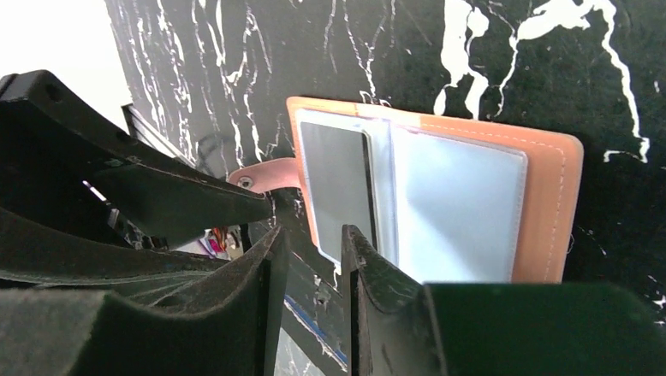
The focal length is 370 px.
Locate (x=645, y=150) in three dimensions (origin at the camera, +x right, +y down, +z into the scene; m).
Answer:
(0.084, -0.010, 0.099)

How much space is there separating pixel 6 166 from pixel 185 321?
14.3cm

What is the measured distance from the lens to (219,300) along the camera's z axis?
2.88 inches

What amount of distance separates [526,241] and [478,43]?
6.9cm

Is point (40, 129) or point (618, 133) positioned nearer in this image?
point (618, 133)

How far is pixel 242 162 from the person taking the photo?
321 millimetres

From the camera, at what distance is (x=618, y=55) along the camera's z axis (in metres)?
0.097

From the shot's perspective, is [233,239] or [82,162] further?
[233,239]

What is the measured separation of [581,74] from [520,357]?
0.104 m

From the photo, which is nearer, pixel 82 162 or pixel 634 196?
pixel 634 196

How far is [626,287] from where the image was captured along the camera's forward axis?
0.115 meters

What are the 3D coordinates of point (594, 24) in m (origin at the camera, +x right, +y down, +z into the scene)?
(0.070, -0.044, 0.099)

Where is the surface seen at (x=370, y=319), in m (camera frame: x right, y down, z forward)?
(0.007, 0.023, 0.066)

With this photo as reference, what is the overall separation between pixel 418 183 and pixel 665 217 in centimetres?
7.8

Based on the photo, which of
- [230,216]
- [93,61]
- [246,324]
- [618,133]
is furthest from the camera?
[93,61]

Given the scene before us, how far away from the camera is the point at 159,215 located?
196 mm

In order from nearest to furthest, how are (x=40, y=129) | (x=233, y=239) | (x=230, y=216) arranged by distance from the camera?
(x=40, y=129) → (x=230, y=216) → (x=233, y=239)

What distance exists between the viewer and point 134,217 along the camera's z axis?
19.5 centimetres

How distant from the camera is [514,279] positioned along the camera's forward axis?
5.25 inches

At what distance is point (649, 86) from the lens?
9.4 cm

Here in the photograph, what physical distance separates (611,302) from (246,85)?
0.855 feet

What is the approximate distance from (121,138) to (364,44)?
12.1 cm

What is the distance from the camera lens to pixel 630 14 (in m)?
0.092
